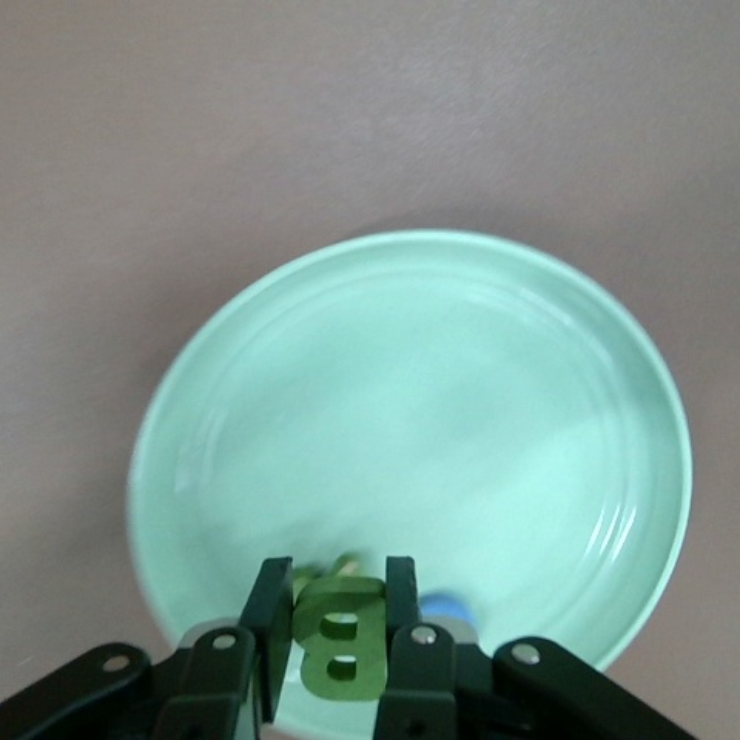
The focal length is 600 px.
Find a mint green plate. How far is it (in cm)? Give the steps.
Location: (437, 396)
Edges: (144, 424), (689, 459)
Apparent span = sqrt((689 - 144)^2 + (459 - 424)^2) = 546 px
Physical span: about 19.0 cm
Depth = focal length * physical span / apparent span = 600 * 19.0 / 546 = 20.9 cm
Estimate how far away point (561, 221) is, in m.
0.214
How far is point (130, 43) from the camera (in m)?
0.190
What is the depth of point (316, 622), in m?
0.151
